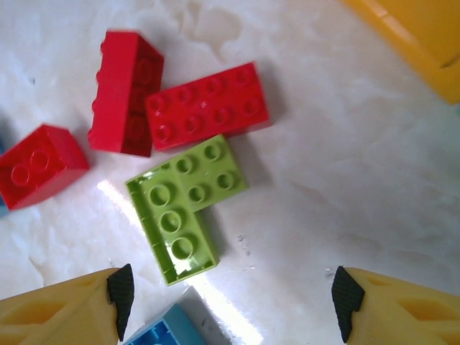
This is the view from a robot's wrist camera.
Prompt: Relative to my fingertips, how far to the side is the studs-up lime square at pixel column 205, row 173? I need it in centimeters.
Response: Left 1.3 cm

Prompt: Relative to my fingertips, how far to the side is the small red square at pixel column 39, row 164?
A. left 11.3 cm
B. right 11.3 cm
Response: A.

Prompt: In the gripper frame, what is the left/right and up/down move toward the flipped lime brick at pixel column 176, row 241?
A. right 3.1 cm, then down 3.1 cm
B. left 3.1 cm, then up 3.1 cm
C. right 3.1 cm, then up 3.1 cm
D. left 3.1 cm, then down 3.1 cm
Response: D.

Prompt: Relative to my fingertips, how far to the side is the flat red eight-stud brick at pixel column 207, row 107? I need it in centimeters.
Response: Left 1.2 cm

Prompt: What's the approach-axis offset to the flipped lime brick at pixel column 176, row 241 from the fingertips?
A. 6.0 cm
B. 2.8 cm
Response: A.

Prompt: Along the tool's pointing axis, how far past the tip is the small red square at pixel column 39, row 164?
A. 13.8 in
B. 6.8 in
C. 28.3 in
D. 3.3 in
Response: D.

